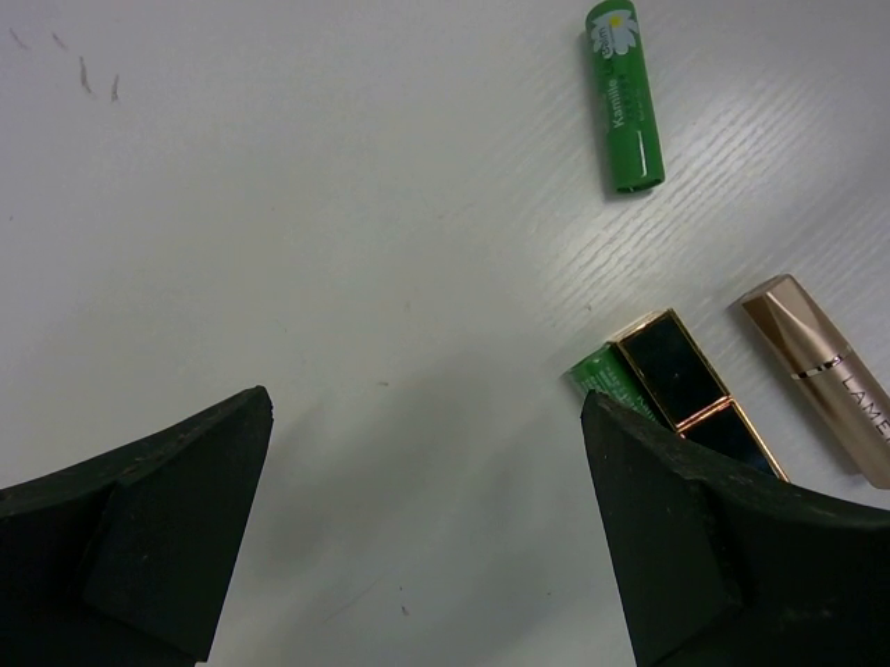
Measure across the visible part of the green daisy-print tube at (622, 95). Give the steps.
True span ≈ 1.7 cm
Opposite edges: (600, 100), (649, 91)
Span in pixels = √((649 - 600)² + (100 - 91)²) = 50 px
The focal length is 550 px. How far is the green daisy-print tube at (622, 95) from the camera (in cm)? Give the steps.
Distance from the camera = focal length · true span / span in pixels = 550 · 1.7 / 50 = 18.7 cm
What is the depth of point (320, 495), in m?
0.229
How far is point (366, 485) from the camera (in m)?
0.226
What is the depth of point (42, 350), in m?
0.249
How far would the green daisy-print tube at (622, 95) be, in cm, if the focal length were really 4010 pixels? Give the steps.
Distance from the camera = focal length · true span / span in pixels = 4010 · 1.7 / 50 = 136.3 cm
